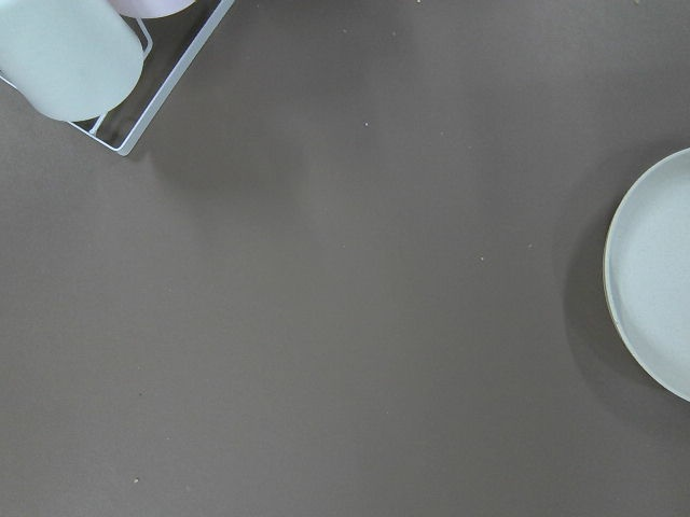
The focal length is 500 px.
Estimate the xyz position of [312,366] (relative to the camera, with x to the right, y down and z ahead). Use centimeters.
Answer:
(-2.5, 7.9, 37.7)

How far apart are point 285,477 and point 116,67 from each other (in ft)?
0.975

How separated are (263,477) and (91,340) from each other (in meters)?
0.164

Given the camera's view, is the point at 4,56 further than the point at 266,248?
No

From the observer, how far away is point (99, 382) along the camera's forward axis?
0.372 m

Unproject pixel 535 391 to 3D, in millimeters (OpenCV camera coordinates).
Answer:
(144, 99, 380)

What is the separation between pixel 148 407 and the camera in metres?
0.371

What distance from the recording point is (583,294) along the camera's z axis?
0.387 m

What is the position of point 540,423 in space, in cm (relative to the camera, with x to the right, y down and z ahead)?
(14.7, 12.3, 37.8)

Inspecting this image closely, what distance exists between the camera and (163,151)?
0.387m

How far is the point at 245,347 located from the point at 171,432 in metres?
0.082

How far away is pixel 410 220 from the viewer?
1.273ft

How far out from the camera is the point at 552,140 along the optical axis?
0.396m

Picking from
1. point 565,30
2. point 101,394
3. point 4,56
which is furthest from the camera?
point 565,30

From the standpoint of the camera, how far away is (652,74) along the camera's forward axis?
1.323ft

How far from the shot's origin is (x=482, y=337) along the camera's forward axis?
382 mm

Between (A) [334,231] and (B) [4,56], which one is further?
(A) [334,231]

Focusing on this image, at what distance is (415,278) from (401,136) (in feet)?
0.368

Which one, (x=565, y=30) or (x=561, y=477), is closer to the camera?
(x=561, y=477)

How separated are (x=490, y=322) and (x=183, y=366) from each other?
0.765 ft

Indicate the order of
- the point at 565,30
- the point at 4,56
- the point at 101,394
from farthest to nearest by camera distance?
the point at 565,30 > the point at 101,394 > the point at 4,56

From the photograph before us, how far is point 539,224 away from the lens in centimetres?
39.1

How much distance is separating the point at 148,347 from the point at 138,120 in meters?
0.174
